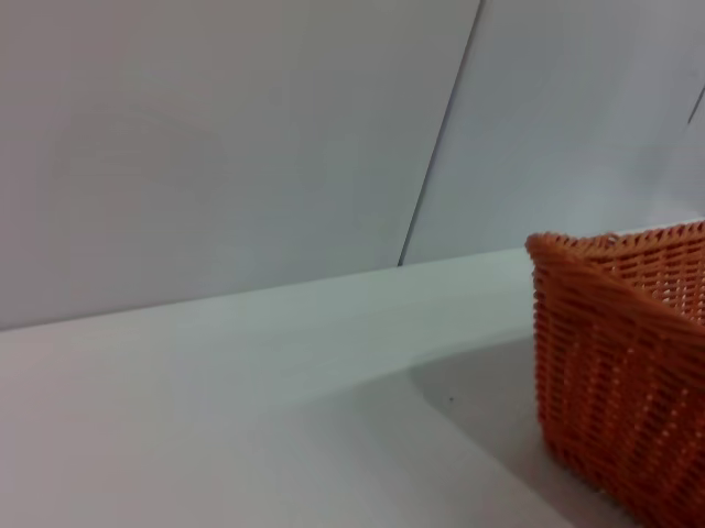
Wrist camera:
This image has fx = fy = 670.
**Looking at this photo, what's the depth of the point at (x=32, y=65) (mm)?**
~273 mm.

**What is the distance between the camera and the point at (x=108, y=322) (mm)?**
~363 mm.

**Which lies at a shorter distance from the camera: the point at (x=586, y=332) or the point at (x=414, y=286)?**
The point at (x=586, y=332).

